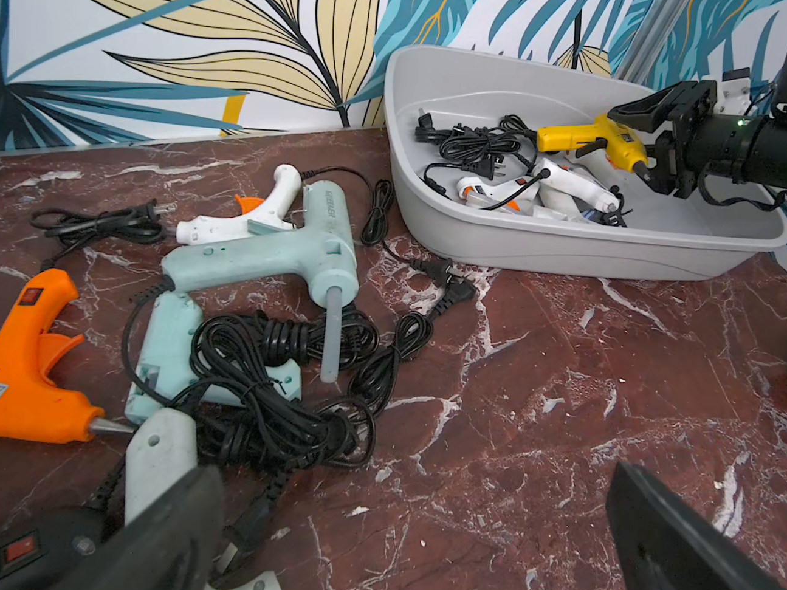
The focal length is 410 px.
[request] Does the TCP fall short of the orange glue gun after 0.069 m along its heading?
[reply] Yep
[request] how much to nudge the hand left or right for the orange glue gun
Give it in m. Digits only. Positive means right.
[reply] -0.258
